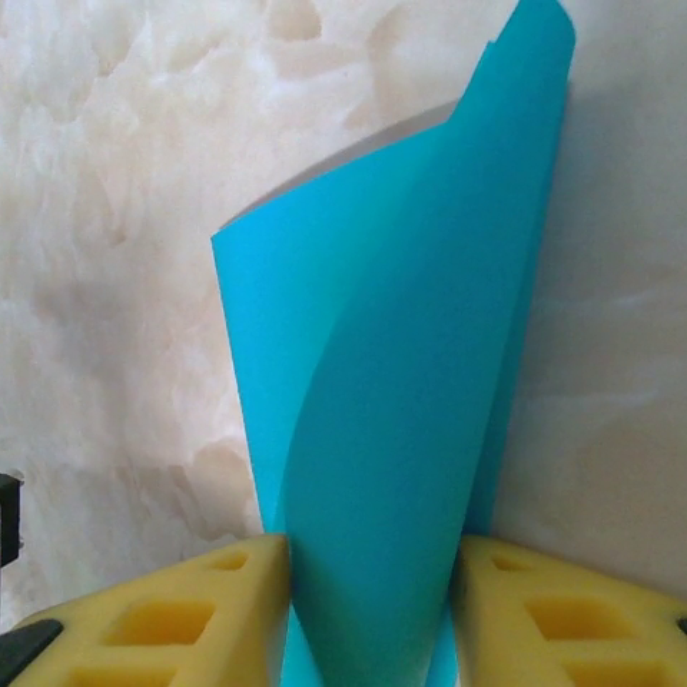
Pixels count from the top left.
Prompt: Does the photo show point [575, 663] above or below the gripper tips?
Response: Below

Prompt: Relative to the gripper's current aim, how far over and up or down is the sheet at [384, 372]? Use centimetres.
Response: Right 0 centimetres; up 4 centimetres

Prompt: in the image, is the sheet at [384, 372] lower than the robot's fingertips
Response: No

